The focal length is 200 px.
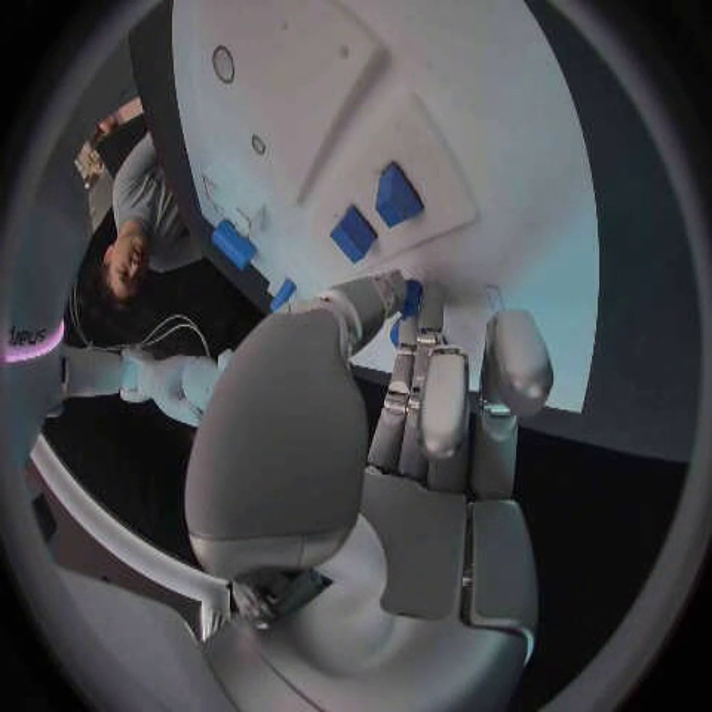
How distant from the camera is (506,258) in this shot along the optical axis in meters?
0.08

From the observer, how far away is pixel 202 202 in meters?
0.23

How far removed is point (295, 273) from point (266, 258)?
65mm

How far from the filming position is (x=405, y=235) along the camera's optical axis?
0.10m

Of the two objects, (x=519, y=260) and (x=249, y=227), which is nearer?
(x=519, y=260)

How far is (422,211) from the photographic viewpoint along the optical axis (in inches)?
3.37

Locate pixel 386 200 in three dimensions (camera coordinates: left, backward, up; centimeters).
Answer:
(-1.2, -7.4, 5.2)

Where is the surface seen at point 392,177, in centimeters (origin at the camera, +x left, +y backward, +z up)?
(-1.5, -7.5, 6.3)

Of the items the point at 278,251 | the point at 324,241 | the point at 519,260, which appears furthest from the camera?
the point at 278,251

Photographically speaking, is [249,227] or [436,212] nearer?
[436,212]

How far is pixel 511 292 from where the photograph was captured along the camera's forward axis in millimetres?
95

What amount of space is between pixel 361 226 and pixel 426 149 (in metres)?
0.05

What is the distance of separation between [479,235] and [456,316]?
0.06m

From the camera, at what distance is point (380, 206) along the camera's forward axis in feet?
0.25

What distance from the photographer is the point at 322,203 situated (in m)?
0.12

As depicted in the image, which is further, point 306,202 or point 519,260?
point 306,202

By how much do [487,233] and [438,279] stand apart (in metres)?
0.05

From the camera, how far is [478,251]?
0.09 meters

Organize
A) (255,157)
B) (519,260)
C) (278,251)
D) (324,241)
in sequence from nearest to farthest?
1. (519,260)
2. (255,157)
3. (324,241)
4. (278,251)

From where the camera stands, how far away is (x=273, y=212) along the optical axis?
0.16 metres

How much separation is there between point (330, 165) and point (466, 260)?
9.1cm

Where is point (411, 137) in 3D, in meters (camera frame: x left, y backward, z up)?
(-0.022, -0.062, 0.073)

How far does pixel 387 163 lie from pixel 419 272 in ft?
0.21
